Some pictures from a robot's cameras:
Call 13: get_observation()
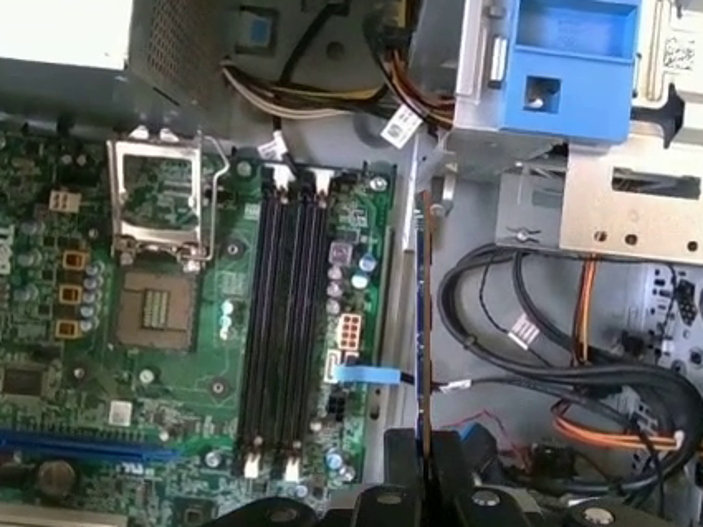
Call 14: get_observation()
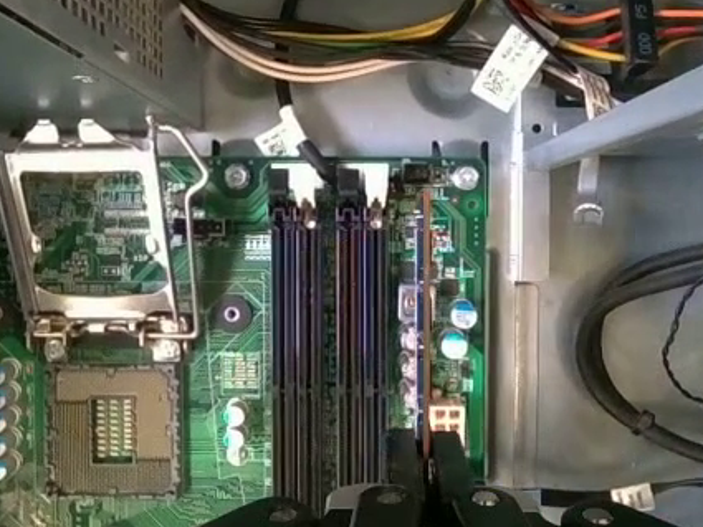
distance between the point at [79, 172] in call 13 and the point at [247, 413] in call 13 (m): 0.16
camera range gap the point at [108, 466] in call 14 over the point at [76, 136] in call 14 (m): 0.03
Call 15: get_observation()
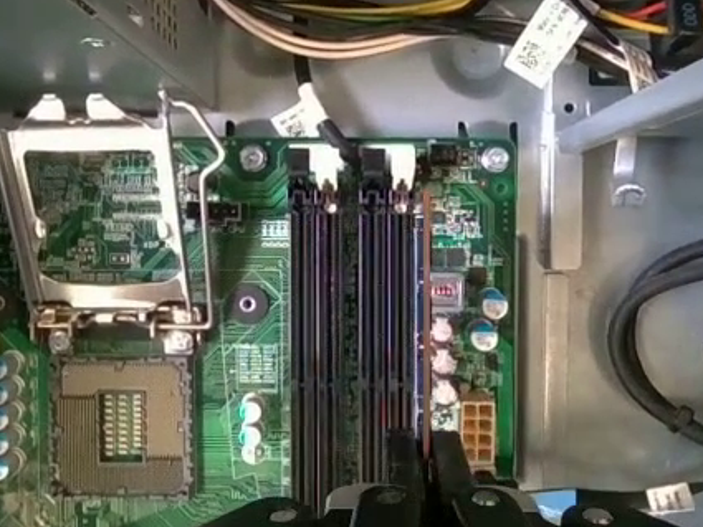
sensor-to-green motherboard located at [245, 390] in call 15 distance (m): 0.20
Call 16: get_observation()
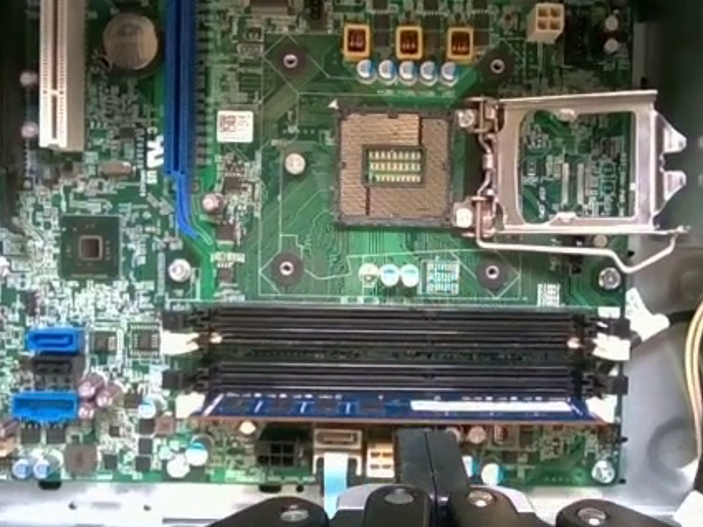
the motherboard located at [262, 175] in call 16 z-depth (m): 0.24
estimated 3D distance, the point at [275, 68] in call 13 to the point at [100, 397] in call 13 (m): 0.20
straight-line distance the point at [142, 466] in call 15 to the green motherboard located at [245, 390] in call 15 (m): 0.04
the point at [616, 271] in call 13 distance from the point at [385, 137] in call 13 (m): 0.15
